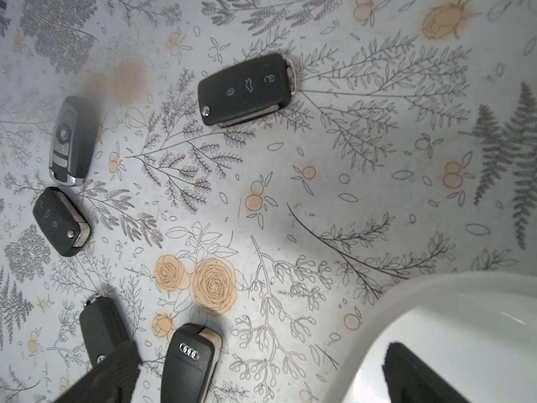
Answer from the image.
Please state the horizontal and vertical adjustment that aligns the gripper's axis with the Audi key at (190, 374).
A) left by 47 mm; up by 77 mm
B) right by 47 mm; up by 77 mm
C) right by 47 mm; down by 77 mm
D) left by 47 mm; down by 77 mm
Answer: D) left by 47 mm; down by 77 mm
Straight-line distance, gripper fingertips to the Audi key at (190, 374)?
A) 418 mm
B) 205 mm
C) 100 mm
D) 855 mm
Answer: C) 100 mm
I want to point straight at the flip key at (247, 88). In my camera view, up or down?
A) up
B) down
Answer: A) up
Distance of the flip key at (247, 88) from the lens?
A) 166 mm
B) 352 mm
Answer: A) 166 mm
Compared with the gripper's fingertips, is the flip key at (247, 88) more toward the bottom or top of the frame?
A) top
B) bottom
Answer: A) top
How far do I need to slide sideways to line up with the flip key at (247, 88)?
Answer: left by 10 mm
